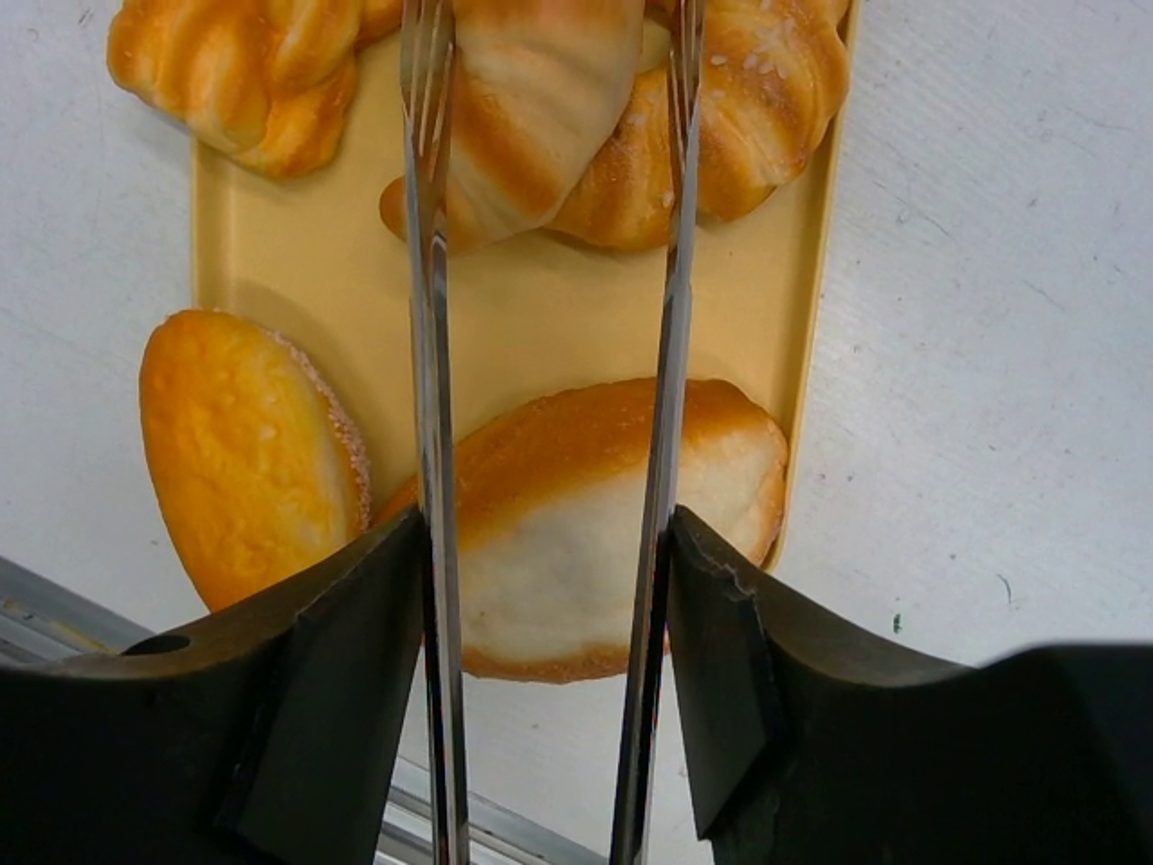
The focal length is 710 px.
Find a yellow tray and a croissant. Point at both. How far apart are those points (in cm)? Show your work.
Yellow tray: at (541, 307), depth ~ 26.0 cm
Croissant: at (532, 91), depth ~ 17.8 cm
Gap in the image plane ~ 3.9 cm
Depth gap = 26.0 - 17.8 = 8.2 cm
Distance = sqrt(gap in the image plane**2 + depth gap**2) = sqrt(3.9**2 + 8.2**2) = 9.1 cm
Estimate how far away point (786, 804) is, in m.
0.07
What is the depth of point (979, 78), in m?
0.25
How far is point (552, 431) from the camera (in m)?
0.22
